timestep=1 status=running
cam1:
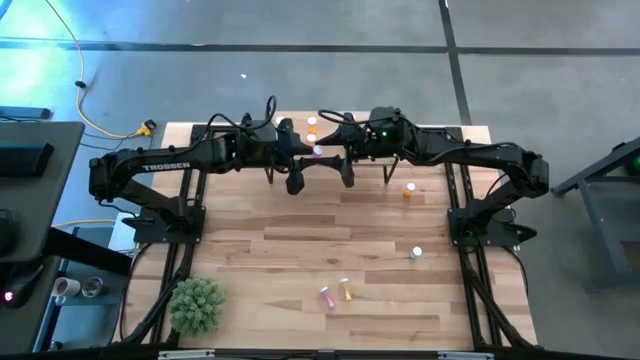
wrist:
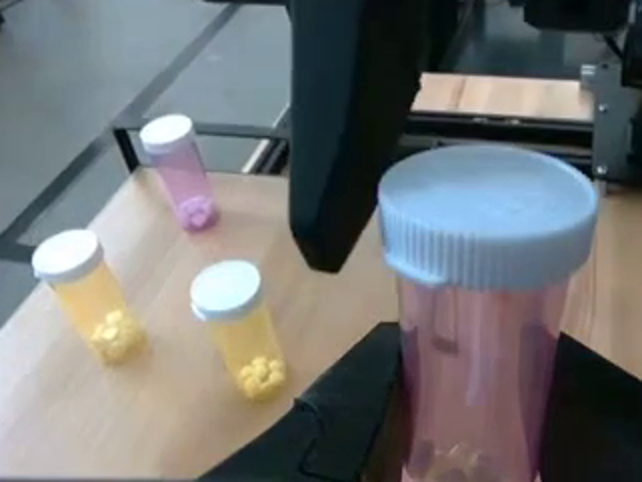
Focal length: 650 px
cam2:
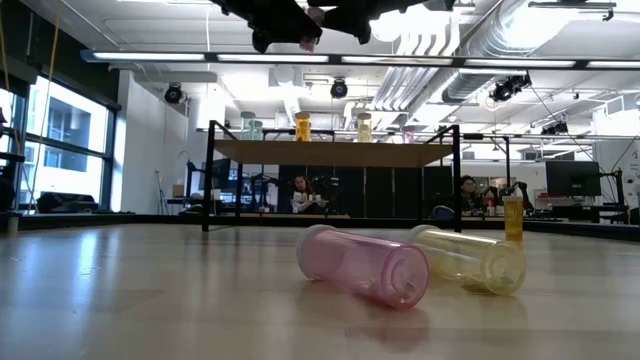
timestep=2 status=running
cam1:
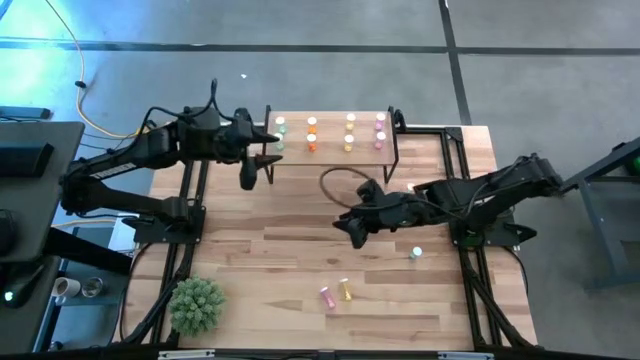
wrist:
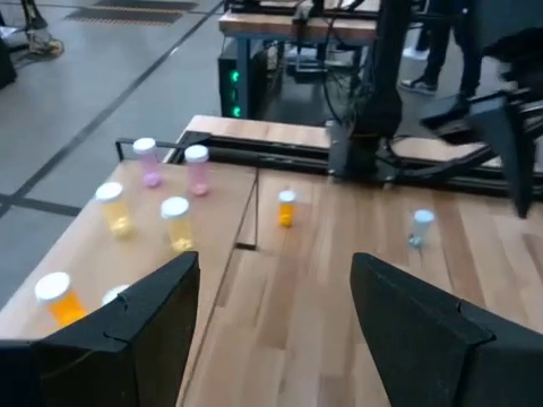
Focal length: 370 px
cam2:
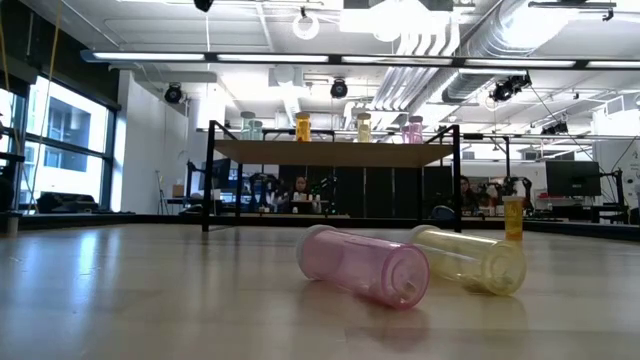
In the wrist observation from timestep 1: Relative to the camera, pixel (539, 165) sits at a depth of 82 mm.
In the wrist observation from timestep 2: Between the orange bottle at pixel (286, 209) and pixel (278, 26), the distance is 1263 mm.
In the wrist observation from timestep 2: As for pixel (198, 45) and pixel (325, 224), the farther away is pixel (198, 45).
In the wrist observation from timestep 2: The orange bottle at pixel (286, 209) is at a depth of 595 mm.
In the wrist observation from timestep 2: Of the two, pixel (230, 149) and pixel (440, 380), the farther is pixel (230, 149).
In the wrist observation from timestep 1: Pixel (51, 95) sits 2690 mm from the camera.
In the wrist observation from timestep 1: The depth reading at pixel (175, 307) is 335 mm.
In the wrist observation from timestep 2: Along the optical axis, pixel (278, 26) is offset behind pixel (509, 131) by 1292 mm.
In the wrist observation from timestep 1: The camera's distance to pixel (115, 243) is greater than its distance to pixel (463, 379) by 302 mm.
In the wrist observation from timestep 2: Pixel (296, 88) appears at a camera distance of 2592 mm.
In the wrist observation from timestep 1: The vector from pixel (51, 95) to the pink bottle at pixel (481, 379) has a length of 2876 mm.
